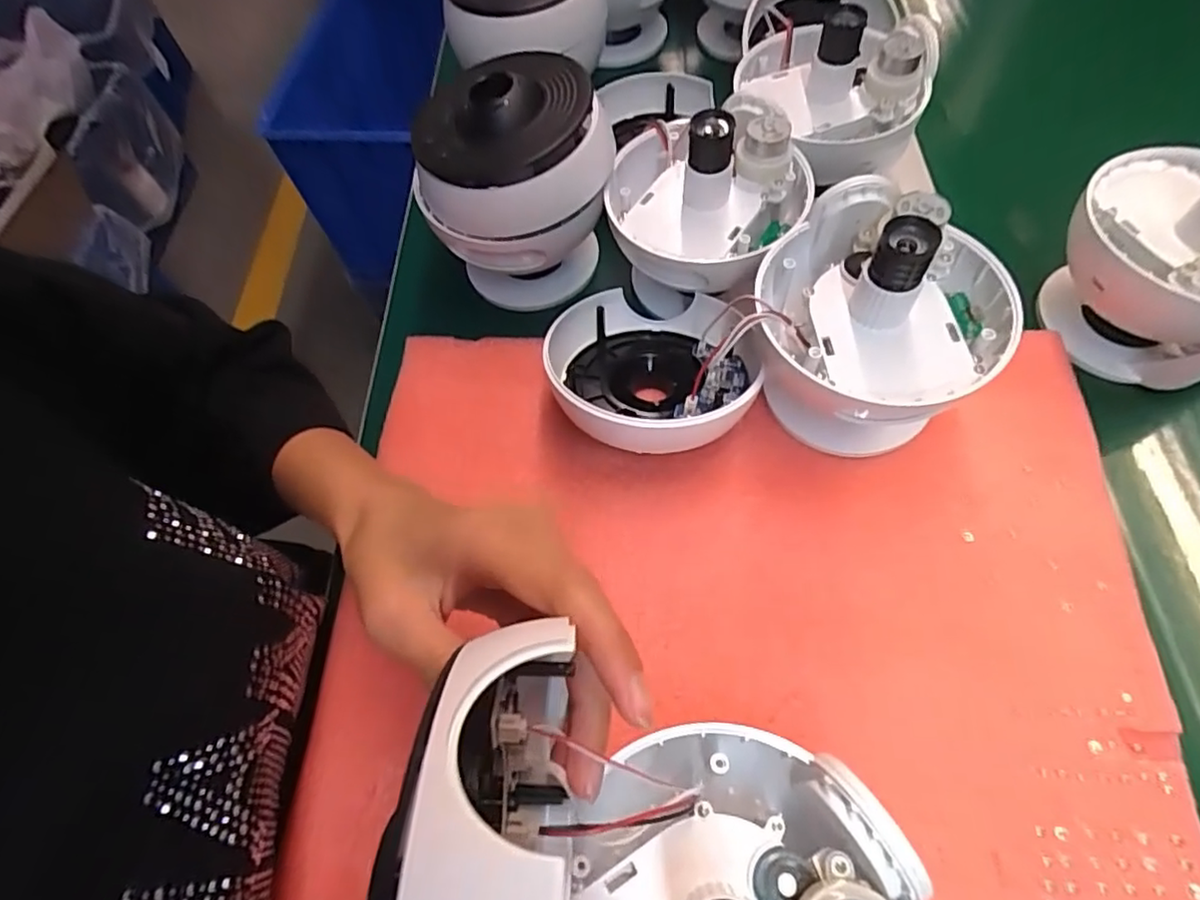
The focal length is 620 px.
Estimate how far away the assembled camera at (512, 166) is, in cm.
38.9
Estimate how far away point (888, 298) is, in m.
0.254
